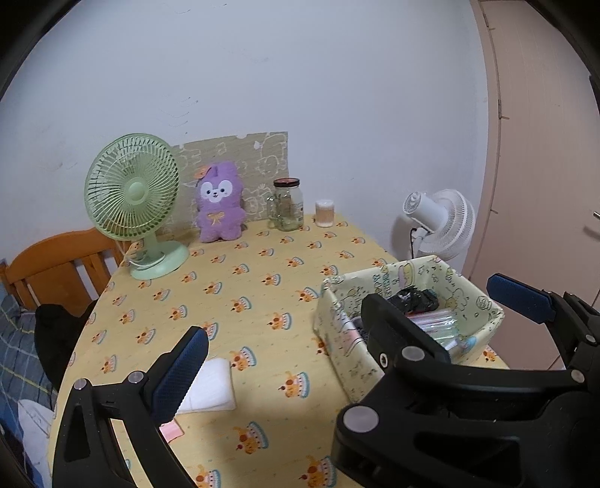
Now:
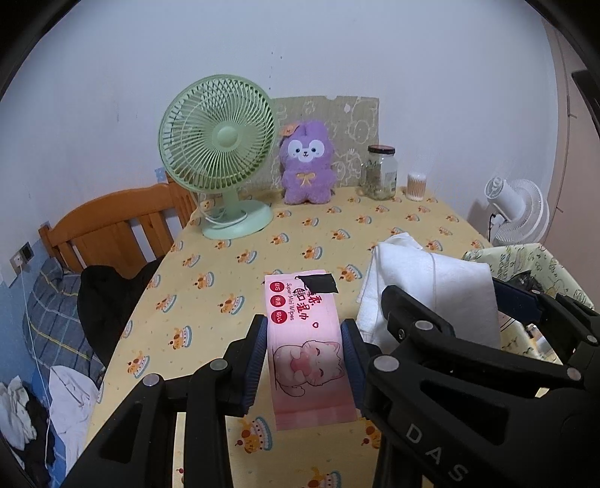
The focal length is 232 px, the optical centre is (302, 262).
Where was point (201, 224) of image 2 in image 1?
[130, 265]
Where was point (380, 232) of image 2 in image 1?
[278, 263]
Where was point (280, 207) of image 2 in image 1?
[196, 245]
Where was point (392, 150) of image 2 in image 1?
[296, 182]
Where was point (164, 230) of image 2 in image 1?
[103, 270]
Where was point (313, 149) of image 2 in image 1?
[222, 189]
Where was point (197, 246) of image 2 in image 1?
[125, 286]
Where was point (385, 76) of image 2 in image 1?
[294, 109]
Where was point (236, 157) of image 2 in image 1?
[148, 207]
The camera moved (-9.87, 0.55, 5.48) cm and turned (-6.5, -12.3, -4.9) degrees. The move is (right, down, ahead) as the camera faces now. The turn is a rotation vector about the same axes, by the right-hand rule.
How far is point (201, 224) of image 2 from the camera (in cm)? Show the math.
Match in image 1: (130, 265)
Lens distortion: too large to triangulate
Estimated depth ≈ 53.4 cm
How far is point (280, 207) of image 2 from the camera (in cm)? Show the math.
Match in image 1: (196, 245)
Lens distortion: too large to triangulate
Estimated depth ≈ 58.0 cm
